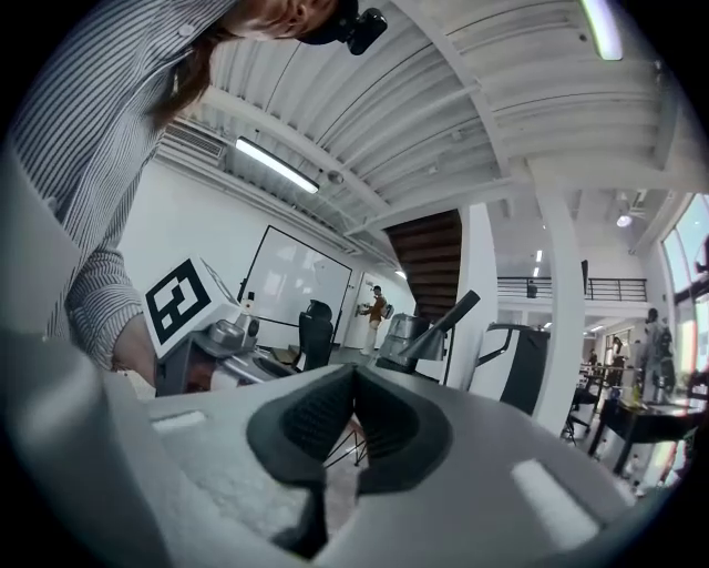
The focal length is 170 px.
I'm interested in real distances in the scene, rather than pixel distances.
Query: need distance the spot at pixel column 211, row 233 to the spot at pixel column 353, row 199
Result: The distance is about 2.55 m.
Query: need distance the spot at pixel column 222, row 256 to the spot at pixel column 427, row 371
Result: The distance is about 3.75 m.
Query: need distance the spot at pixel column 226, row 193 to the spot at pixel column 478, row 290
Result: The distance is about 4.29 m.
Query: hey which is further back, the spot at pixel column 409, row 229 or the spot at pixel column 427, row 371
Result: The more distant is the spot at pixel column 409, row 229.
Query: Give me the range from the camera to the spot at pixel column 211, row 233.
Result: I'd estimate 2.30 m.
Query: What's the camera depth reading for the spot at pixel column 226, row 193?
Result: Approximately 2.39 m.
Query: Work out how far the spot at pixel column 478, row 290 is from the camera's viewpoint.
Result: I'd estimate 1.80 m.
